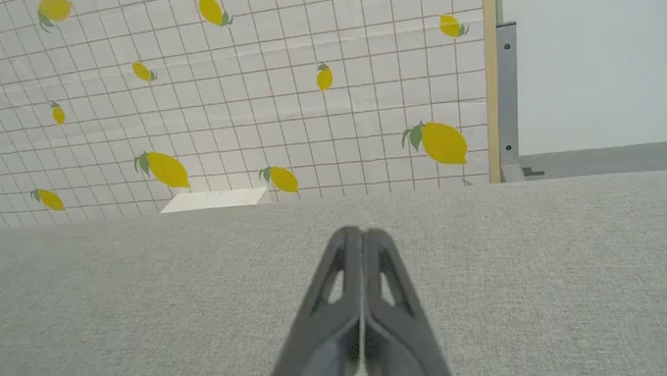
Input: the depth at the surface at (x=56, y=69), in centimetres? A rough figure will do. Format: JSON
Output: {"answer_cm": 96}
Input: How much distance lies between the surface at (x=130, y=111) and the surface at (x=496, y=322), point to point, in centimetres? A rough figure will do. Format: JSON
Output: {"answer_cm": 90}
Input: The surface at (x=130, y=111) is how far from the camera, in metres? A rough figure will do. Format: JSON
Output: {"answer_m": 0.98}
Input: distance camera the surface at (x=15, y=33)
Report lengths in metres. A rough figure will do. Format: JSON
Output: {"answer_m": 0.94}
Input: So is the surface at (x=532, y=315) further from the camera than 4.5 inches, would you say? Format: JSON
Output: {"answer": true}
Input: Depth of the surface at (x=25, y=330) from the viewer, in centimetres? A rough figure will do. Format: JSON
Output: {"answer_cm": 34}
